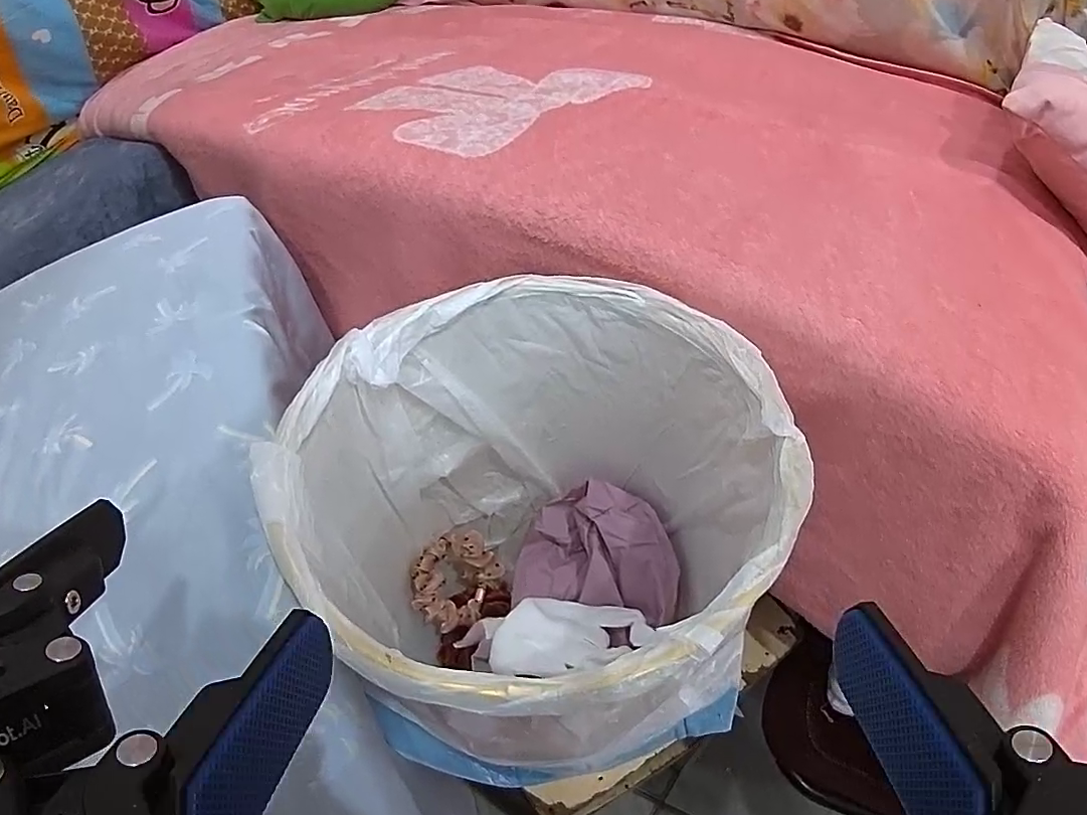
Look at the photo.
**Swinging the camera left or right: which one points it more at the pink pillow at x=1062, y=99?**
right

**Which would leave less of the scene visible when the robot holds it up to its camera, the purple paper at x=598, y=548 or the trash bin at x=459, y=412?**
the trash bin

